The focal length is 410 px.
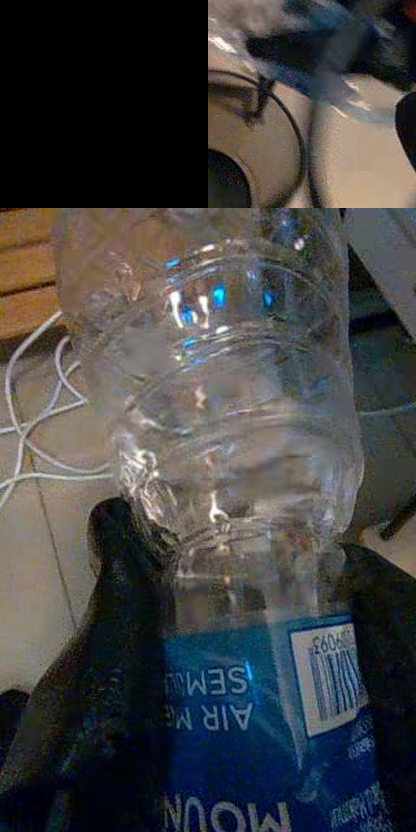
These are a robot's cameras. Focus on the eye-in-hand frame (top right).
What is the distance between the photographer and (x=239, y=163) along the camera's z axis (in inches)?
30.30

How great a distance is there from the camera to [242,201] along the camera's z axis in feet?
2.424

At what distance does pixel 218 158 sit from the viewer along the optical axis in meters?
0.757

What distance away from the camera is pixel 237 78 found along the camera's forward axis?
828mm

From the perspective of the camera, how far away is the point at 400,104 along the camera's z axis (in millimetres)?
107

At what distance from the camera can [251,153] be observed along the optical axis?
787 millimetres

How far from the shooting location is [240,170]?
0.762 m

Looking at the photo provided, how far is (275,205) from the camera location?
758 mm

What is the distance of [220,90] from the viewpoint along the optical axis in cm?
80.8
